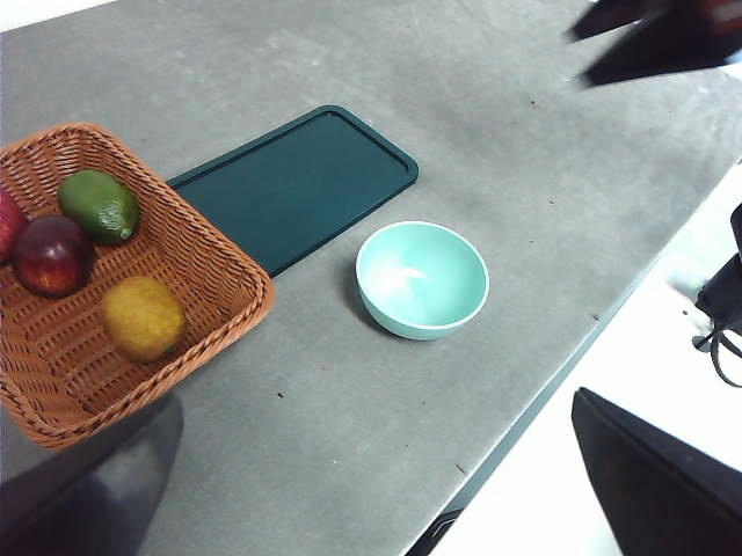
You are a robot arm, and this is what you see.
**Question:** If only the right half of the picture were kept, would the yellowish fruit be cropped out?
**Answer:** yes

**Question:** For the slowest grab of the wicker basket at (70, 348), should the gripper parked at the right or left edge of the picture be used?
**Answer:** right

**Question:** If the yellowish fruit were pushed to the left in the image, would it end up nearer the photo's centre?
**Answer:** no

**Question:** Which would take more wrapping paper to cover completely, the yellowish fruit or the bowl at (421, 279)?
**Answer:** the bowl

